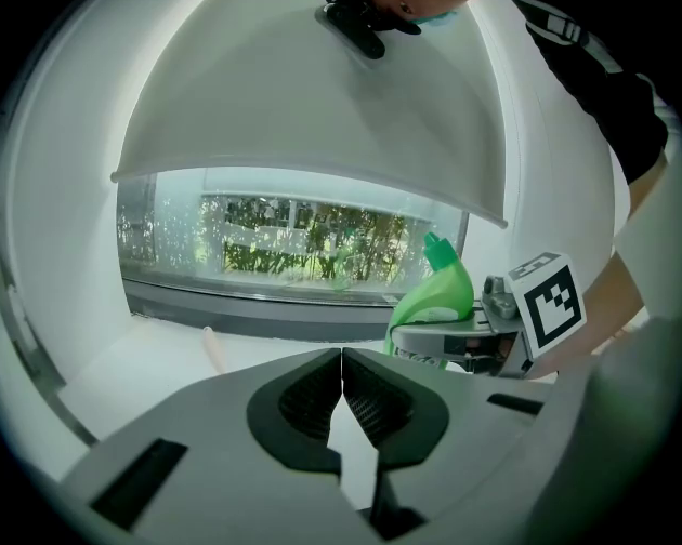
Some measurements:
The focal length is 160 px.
Which is nearer in depth, the spot at (487, 289) or the spot at (212, 204)? Format: JSON
Answer:
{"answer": "spot at (487, 289)"}
What is the distance between the camera and the spot at (209, 156)? Use inches. Format: JSON
Answer:
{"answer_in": 5.7}
How far away does the spot at (310, 220) sit from the point where this was shot? Use inches. Format: JSON
Answer:
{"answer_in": 18.4}
Say the depth of the spot at (418, 308). Use inches. Format: JSON
Answer:
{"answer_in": 6.3}
Seen from the camera, which is farther off, the spot at (234, 248) or the spot at (369, 333)? Format: JSON
Answer:
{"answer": "spot at (234, 248)"}
Quick check: how far is the spot at (418, 308) from the spot at (369, 333)? Use inches. Format: JSON
Answer:
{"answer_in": 9.2}
Can you measure the spot at (212, 204) to the spot at (310, 220)? Use inches. Format: JSON
Answer:
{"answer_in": 12.4}
